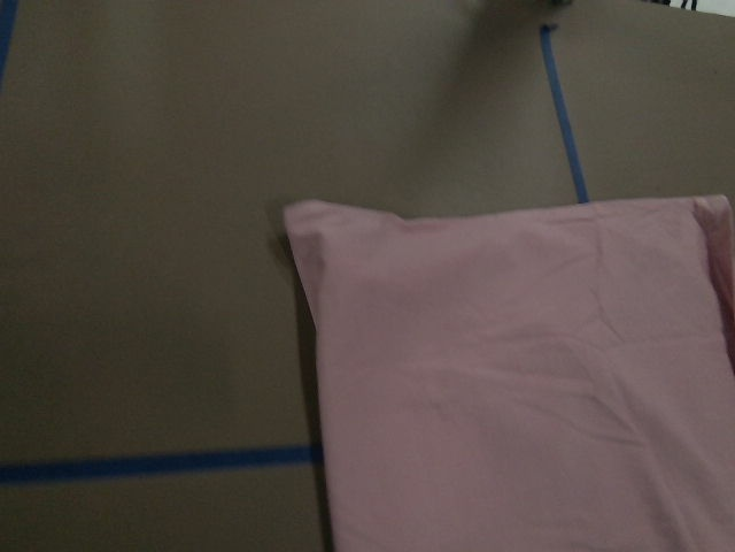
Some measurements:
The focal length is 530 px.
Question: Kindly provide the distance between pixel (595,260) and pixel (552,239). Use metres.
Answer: 0.035 m

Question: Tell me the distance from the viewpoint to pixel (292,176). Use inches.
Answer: 13.6 in

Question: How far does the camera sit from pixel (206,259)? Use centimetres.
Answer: 31.2 cm

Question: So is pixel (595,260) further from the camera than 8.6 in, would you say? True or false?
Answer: True

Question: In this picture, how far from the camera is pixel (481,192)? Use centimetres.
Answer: 37.9 cm

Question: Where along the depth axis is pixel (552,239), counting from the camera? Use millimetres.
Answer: 380 mm

